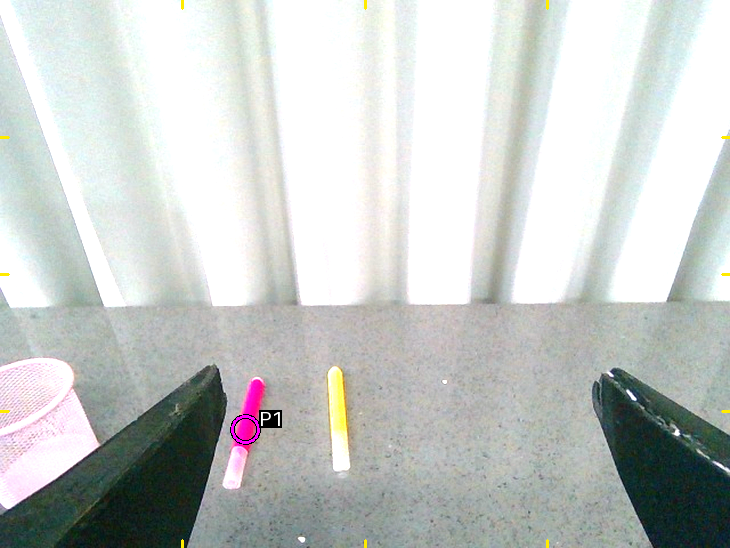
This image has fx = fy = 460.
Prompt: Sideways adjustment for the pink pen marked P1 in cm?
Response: Left by 12.7cm

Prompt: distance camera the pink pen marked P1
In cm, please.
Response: 44.8cm

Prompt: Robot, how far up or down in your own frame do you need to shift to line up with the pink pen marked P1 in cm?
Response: Down by 28.3cm

